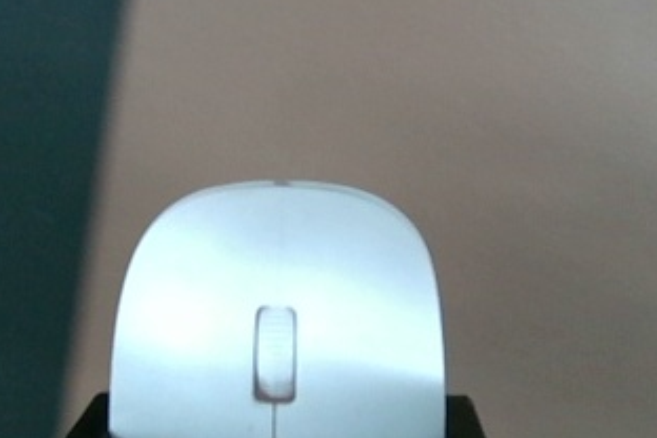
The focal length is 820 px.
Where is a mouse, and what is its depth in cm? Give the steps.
Location: (276, 350)
Endpoints: (110, 415), (443, 415)
Size in the image = 443 - 110 = 333 px
Physical size ≈ 5.5 cm
Depth = focal length × physical size / size in the image = 820 × 5.5 / 333 = 13.5 cm
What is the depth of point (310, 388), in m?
0.133
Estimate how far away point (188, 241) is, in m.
0.138
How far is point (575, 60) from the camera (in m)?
0.311
